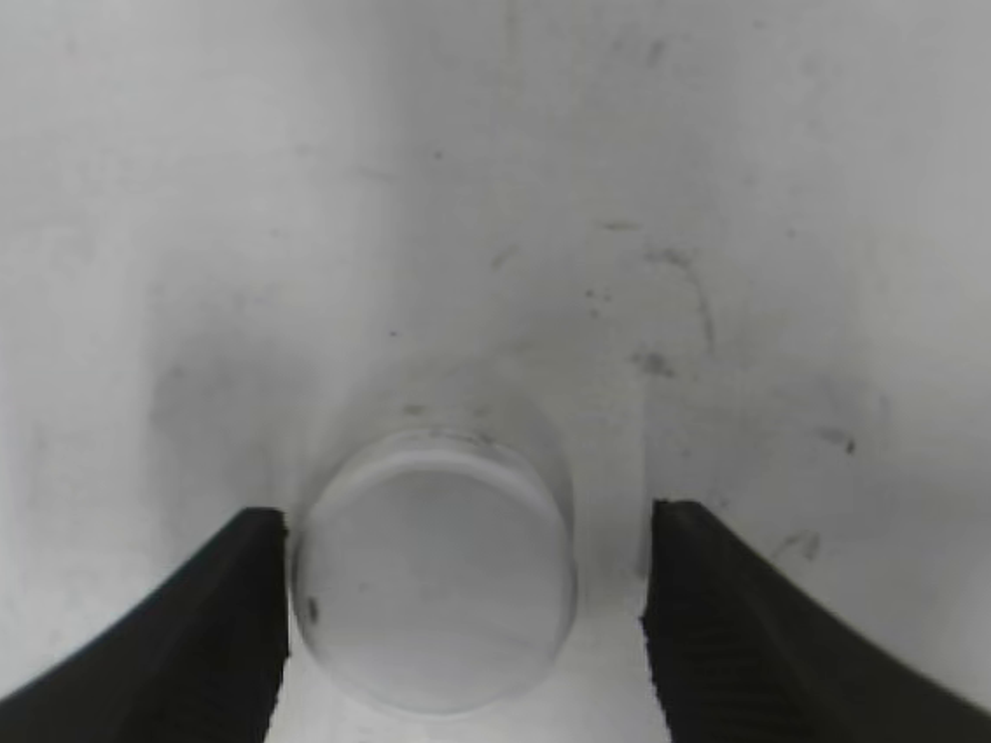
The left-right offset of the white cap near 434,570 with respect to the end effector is 5 mm to the left.
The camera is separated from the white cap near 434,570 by 112 mm.
